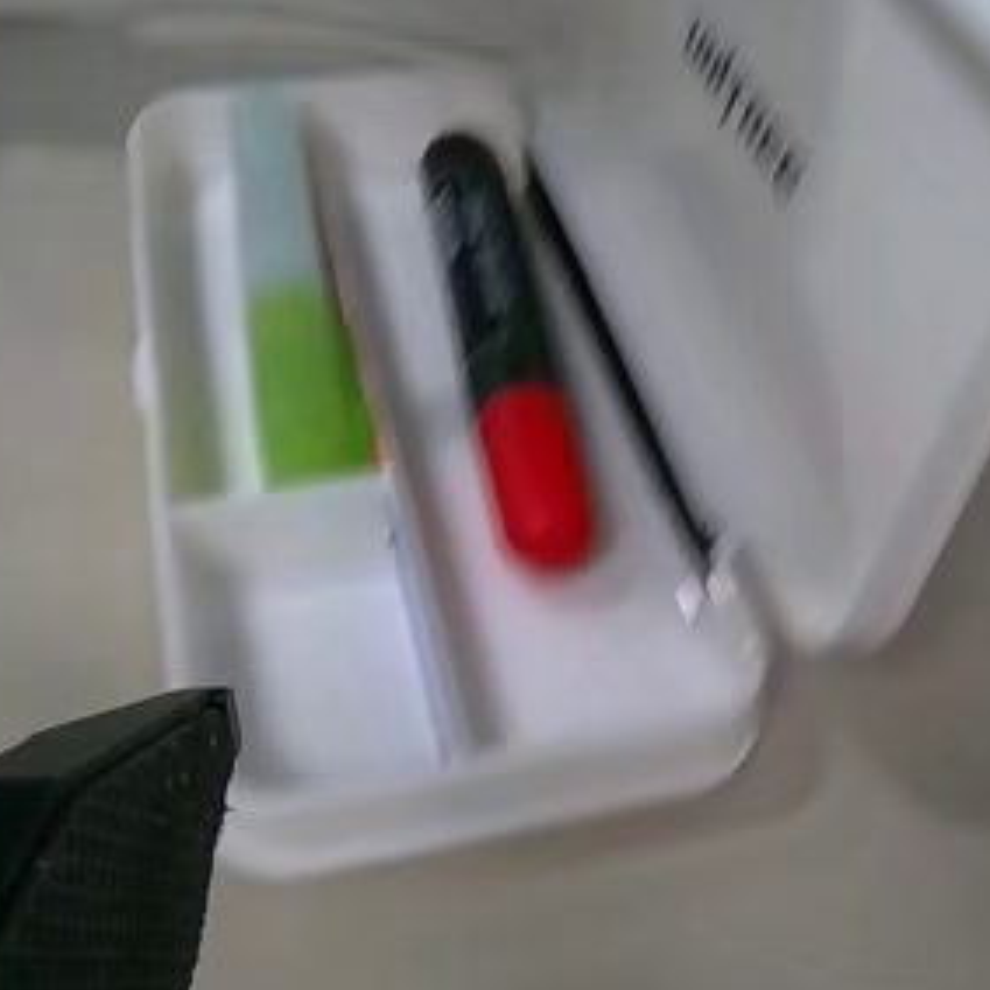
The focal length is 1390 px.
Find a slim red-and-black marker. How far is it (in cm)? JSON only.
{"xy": [498, 365], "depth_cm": 25.0}
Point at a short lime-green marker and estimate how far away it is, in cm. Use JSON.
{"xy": [295, 344], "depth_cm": 24.8}
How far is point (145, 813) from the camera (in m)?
0.083
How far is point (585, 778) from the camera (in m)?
0.208
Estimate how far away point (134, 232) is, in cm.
28.4
